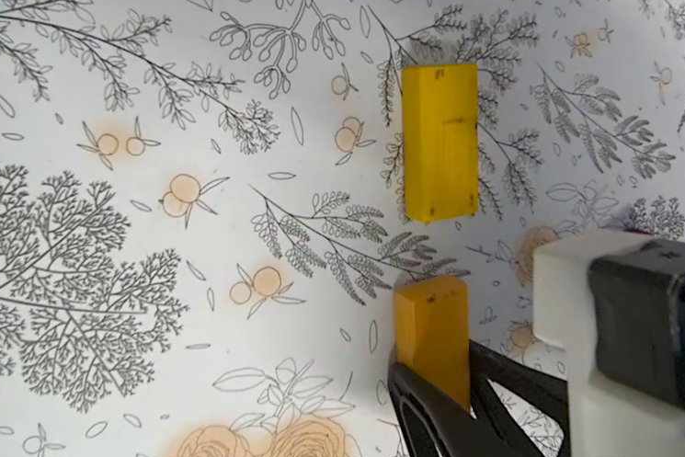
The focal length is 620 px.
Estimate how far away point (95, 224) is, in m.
0.209
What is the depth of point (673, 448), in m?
0.152
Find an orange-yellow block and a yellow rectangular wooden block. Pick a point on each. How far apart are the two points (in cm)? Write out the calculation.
Orange-yellow block: at (428, 303), depth: about 25.3 cm
Yellow rectangular wooden block: at (440, 89), depth: about 24.8 cm
Difference in the image plane: about 8.1 cm
Depth difference = 25.3 - 24.8 = 0.5 cm
Distance = sqrt(difference in the image plane^2 + depth difference^2) = sqrt(8.1^2 + 0.5^2) = 8.1 cm
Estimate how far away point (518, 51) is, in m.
0.281
